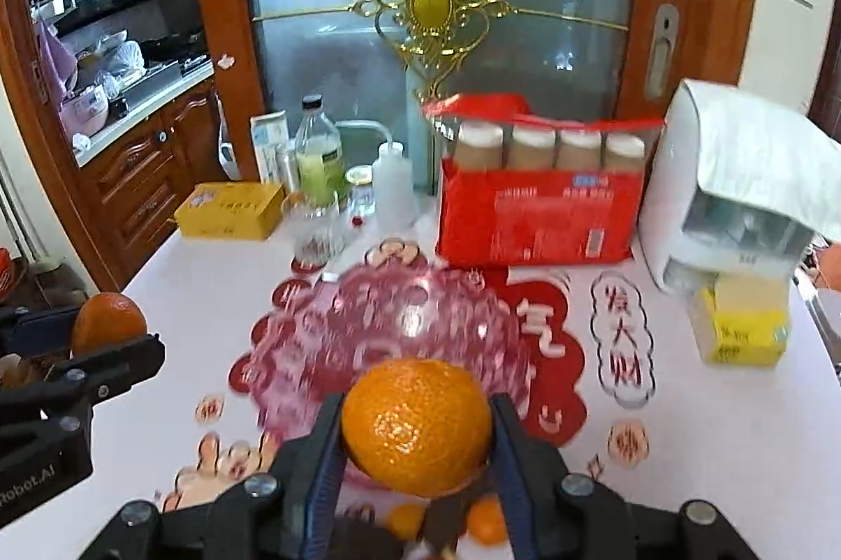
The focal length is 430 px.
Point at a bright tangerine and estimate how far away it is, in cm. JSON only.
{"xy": [418, 426], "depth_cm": 9.8}
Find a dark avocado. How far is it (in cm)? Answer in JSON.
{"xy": [364, 545], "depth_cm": 30.0}
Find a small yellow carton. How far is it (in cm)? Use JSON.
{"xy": [741, 329], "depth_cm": 43.1}
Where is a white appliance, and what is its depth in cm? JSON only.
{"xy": [744, 203], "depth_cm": 38.3}
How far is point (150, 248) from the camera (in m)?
1.423
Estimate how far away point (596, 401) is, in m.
0.439
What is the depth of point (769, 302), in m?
0.427
